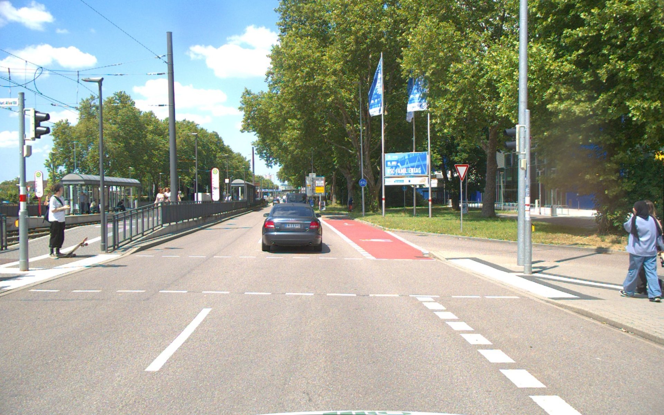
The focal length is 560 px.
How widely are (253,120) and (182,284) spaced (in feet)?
187

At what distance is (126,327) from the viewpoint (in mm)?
6566

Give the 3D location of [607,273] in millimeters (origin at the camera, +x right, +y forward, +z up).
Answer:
(6127, 12659, -1485)

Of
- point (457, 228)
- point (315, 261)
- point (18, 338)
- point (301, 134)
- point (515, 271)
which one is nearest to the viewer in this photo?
point (18, 338)

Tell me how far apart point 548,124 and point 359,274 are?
13697mm

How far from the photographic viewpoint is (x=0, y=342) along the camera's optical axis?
19.1 feet

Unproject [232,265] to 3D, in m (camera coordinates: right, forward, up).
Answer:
(-2.43, 12.92, -1.36)

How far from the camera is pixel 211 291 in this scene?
30.3ft

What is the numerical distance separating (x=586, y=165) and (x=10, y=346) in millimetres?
21117

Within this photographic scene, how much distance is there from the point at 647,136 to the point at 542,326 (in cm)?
1490

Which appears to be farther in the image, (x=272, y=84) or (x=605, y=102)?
(x=272, y=84)

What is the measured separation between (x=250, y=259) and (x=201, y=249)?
10.9 feet

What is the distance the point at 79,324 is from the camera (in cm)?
667

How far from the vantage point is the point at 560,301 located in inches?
348

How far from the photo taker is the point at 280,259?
1443 cm

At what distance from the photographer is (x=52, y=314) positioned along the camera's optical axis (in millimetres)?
7193

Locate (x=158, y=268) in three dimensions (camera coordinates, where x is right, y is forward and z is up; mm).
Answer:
(-3944, 12280, -1346)

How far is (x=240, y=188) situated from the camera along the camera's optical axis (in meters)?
65.1

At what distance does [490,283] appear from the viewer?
35.0 feet

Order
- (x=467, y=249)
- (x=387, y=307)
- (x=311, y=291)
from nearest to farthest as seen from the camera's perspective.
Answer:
1. (x=387, y=307)
2. (x=311, y=291)
3. (x=467, y=249)

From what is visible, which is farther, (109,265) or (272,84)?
(272,84)

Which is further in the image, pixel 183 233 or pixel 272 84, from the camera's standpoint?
pixel 272 84

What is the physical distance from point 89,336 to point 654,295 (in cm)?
860
